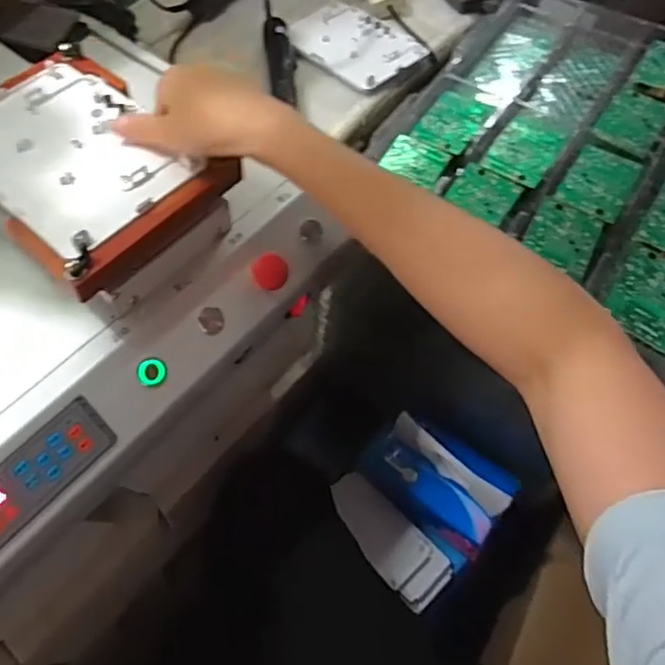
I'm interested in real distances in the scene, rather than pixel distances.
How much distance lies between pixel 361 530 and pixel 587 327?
1.675 feet

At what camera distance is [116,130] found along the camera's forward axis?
1.462 feet

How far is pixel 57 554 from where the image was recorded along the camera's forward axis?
2.136 feet

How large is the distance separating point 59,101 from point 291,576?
21.33 inches

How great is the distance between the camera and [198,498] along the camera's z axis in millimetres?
745

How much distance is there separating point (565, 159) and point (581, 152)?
2.8 cm

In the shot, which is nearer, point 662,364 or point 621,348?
point 621,348

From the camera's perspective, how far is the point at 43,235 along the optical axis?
390 millimetres

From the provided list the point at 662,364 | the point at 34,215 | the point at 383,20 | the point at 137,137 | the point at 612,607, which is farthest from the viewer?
the point at 383,20

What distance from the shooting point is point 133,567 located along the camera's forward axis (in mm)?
734

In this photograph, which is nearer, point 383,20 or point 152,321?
point 152,321

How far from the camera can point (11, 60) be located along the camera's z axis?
20.66 inches

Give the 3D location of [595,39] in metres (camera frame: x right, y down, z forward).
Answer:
(0.348, -0.400, 0.836)

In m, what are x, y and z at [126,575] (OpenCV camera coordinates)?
(-0.247, 0.280, 0.730)

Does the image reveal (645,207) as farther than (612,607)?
Yes

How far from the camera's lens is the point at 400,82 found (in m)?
0.810

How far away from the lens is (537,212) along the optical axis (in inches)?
24.94

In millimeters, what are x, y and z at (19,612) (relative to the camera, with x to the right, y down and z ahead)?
(-329, 287, 636)

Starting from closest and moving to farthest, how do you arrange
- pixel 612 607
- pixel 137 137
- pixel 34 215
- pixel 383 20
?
pixel 612 607, pixel 34 215, pixel 137 137, pixel 383 20

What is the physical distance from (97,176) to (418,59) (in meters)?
0.552

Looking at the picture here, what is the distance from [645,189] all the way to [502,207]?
15.3 cm

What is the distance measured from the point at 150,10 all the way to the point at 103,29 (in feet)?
0.718

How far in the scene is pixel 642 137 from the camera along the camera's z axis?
68.7 cm
